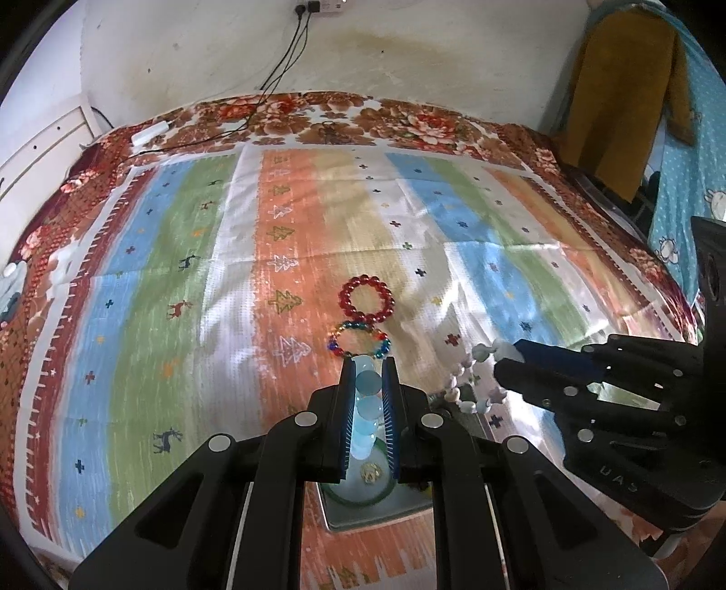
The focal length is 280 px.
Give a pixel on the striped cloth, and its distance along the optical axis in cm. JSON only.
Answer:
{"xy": [181, 281], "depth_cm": 31.7}

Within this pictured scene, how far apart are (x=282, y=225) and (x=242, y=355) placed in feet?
0.771

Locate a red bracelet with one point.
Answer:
[365,299]

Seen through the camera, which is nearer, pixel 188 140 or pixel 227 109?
pixel 188 140

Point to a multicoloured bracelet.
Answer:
[359, 338]

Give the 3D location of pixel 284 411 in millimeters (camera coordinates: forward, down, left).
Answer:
(245, 108, 80)

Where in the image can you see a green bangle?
(359, 496)

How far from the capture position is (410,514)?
19.4 centimetres

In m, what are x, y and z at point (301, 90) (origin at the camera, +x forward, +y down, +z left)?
(0.779, -0.751, 0.237)

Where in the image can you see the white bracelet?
[471,390]

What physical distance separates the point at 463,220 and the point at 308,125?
57.0 centimetres

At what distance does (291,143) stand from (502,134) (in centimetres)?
84.8

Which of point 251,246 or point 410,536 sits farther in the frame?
point 251,246

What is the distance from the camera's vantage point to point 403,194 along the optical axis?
54.0cm

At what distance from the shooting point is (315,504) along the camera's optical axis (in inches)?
7.55

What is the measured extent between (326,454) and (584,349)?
144 mm

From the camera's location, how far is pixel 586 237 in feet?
2.086

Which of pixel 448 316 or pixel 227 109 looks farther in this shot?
pixel 227 109

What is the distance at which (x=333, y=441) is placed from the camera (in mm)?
73

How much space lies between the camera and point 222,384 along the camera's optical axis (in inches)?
9.74

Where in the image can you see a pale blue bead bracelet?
(366, 399)

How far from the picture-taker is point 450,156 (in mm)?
769

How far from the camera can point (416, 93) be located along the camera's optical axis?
2.810ft
